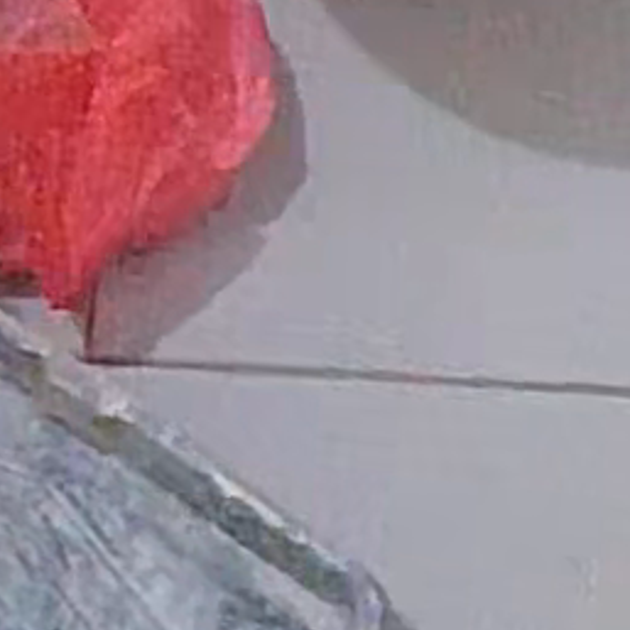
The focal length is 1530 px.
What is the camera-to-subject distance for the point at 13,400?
0.589m

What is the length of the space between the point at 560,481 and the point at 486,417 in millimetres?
42

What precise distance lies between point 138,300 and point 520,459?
0.593 feet

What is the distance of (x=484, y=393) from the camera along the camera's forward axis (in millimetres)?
674

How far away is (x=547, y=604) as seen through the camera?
2.203 ft

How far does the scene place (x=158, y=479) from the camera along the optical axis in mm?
581

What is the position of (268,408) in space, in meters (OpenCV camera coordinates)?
(-0.021, 0.041, 0.676)

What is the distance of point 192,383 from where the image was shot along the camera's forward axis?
671 millimetres

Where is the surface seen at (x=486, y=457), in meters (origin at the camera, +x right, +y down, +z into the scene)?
(0.075, 0.062, 0.679)

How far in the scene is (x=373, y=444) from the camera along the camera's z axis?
0.682 meters

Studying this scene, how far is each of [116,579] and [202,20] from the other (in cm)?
23.1

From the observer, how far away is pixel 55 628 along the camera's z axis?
1.884 feet

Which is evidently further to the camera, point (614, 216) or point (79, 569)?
point (614, 216)

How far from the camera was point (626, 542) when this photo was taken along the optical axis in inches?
26.15

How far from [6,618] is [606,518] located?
0.258m

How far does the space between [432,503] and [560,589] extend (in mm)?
65

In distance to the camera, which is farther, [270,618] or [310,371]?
[310,371]

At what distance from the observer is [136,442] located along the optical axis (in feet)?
1.886

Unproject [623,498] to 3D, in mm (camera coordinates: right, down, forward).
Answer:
(132, 78, 667)

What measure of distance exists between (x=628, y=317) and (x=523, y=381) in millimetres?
56

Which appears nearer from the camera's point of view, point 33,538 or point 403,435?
point 33,538
